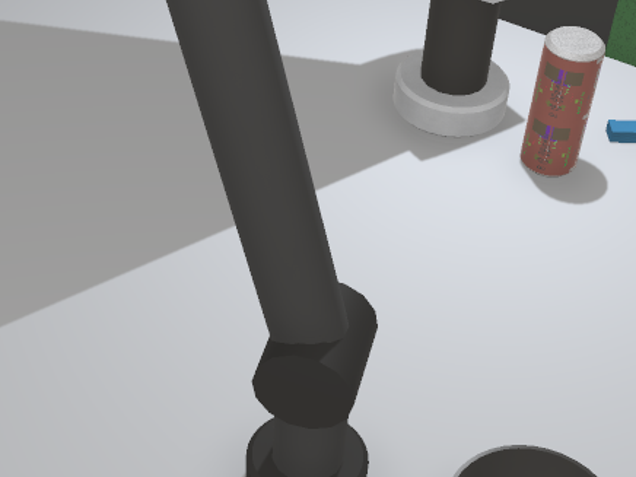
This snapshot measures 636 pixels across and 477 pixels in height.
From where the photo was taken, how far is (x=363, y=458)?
0.85m

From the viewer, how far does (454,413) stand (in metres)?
0.93

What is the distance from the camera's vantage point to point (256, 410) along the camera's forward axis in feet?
3.02

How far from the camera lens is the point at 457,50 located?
1.15m

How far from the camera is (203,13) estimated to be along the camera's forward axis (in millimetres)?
614

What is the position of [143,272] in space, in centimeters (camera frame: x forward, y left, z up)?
(102.6, 14.3, -2.8)

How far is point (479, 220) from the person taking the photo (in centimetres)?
110.1

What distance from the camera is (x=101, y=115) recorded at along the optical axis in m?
1.18

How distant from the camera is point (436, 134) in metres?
1.19

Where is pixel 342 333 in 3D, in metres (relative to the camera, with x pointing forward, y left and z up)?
(0.756, -0.015, -0.058)

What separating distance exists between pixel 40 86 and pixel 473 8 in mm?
419

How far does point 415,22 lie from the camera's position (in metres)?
1.34

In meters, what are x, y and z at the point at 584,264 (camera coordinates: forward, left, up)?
(1.066, -0.229, -0.022)

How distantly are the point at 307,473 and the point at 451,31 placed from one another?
48.3 centimetres
